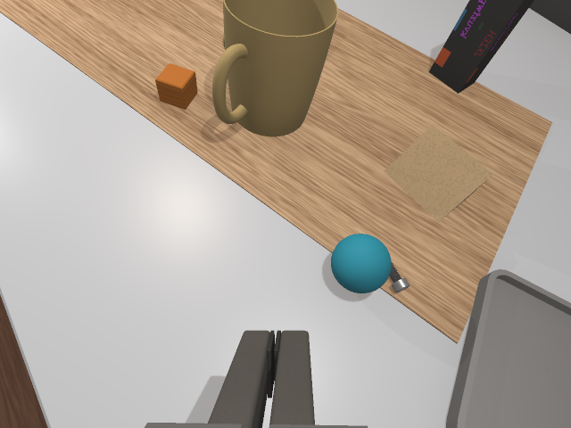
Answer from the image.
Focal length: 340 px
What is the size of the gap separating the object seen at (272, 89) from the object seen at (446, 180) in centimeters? 9.2
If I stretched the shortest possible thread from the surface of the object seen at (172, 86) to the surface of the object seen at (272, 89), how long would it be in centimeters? 3.3
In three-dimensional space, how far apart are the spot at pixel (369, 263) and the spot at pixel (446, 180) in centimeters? 13.1
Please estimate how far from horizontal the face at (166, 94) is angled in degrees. 90
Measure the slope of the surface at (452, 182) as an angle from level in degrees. 38
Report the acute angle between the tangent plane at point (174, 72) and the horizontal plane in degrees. 0
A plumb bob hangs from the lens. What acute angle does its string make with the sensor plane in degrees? 59
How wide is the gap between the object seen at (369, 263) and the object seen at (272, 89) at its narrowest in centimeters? 12.4
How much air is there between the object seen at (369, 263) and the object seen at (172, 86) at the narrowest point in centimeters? 19.7
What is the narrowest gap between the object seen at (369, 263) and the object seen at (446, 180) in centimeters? 7.9
